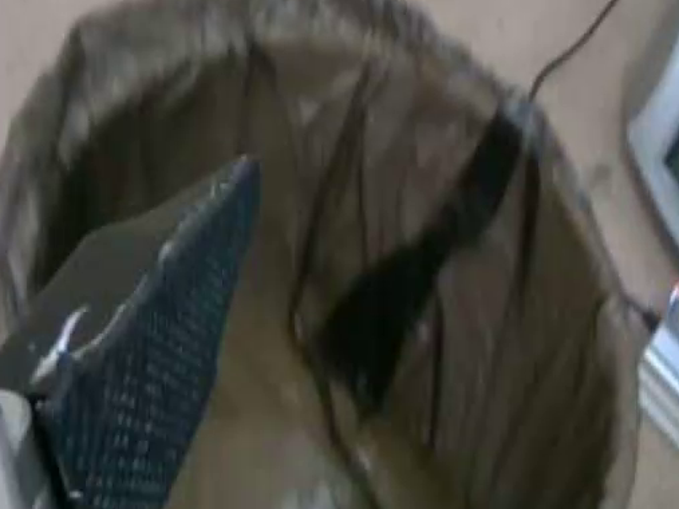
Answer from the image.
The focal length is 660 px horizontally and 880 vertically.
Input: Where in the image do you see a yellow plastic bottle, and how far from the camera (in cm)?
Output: I don't see any yellow plastic bottle in this image.
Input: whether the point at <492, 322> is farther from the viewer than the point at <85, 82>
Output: Yes
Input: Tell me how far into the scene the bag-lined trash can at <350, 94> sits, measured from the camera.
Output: It's about 34.9 cm away.
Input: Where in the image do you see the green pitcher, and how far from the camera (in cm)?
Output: This photo doesn't show any green pitcher.
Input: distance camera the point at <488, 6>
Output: I'd estimate 96.4 cm.
